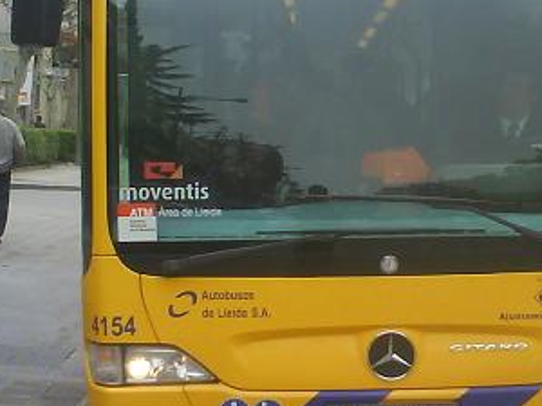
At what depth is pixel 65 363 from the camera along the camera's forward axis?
7118 mm

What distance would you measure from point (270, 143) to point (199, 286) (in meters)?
0.66

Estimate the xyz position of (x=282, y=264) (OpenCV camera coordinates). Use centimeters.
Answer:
(5, 25, 452)

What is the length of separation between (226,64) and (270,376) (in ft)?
4.32

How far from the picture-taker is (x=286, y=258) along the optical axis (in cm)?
452

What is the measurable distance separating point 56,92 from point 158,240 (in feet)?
152

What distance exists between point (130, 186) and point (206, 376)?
848 millimetres

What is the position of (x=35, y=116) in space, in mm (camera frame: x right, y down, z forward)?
(-10119, -3757, 48126)

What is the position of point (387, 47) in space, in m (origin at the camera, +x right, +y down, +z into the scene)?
(0.49, -0.66, 4.61)

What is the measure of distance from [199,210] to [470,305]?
119 centimetres

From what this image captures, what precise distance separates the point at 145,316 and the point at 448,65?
165 cm

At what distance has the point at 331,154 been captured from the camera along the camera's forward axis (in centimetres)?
457

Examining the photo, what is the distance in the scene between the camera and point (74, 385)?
256 inches

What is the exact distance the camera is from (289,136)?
4.58 m

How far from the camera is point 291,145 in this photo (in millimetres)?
4577

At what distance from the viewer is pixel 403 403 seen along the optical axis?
4597 millimetres

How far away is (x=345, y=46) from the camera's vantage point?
4.62 m

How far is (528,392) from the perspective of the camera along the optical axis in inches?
181
